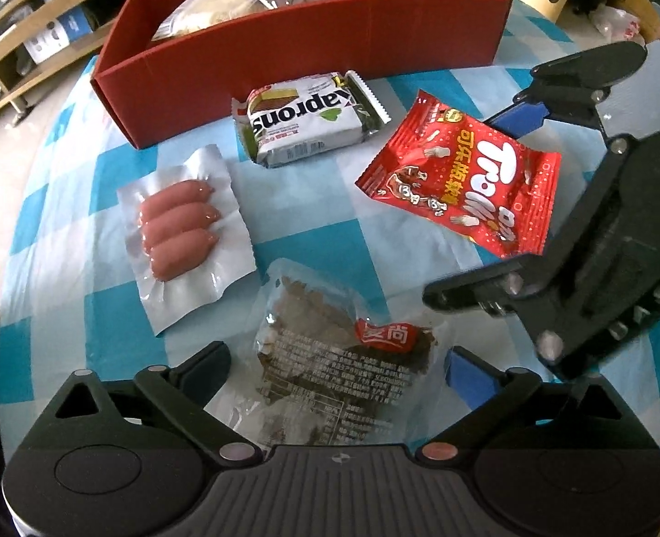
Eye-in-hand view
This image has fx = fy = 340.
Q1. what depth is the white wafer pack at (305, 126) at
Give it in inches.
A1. 7.0 inches

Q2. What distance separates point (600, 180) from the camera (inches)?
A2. 3.2 inches

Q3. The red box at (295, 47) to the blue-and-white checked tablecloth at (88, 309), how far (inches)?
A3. 7.7 inches

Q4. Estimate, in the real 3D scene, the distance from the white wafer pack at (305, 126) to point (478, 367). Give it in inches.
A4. 5.8 inches

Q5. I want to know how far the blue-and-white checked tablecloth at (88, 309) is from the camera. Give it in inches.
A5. 6.4 inches

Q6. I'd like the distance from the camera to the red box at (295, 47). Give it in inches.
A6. 6.9 inches

